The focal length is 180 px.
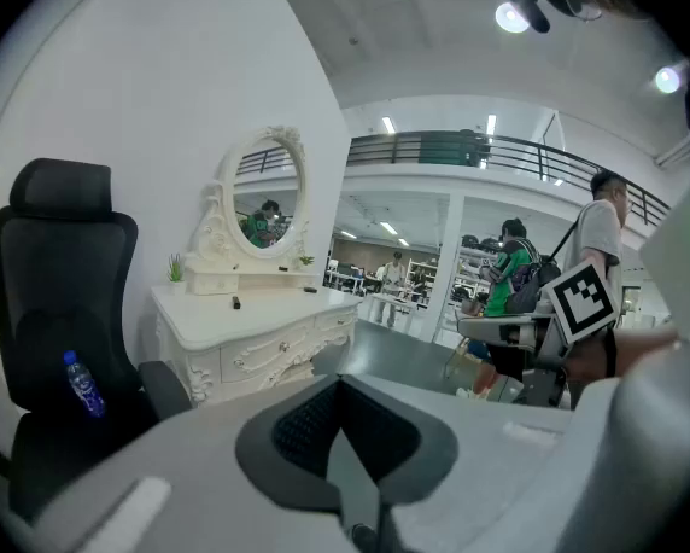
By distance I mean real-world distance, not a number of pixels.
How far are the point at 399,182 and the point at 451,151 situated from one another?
3.945 ft

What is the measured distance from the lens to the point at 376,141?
134.87 inches

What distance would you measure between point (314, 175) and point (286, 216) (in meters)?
0.344

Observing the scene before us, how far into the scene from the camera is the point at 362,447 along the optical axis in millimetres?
77

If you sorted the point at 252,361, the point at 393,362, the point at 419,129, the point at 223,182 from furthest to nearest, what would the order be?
the point at 419,129 → the point at 393,362 → the point at 223,182 → the point at 252,361

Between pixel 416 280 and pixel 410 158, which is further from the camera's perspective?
pixel 416 280

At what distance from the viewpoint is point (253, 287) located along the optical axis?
770 mm

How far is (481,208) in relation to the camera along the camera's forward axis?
269.7 centimetres

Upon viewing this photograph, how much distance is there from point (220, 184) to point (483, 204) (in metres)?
3.544

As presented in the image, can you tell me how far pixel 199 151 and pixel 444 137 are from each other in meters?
4.058

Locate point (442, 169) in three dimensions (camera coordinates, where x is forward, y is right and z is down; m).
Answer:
(2.667, 1.655, -1.819)

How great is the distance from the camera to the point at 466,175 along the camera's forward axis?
2452mm

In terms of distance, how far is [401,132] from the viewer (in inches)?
126.36

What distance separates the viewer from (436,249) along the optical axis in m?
4.292

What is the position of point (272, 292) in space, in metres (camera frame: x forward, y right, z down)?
(0.777, -0.328, 0.072)

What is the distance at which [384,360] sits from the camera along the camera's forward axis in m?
1.939

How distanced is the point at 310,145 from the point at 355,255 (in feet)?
13.776

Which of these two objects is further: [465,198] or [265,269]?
[465,198]

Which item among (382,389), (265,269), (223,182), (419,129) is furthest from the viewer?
(419,129)

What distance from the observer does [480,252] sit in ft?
7.922

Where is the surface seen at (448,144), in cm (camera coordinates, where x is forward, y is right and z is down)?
(279.6, 197.2, -251.7)

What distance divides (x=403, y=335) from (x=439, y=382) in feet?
4.199

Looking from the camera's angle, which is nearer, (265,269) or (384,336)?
(265,269)
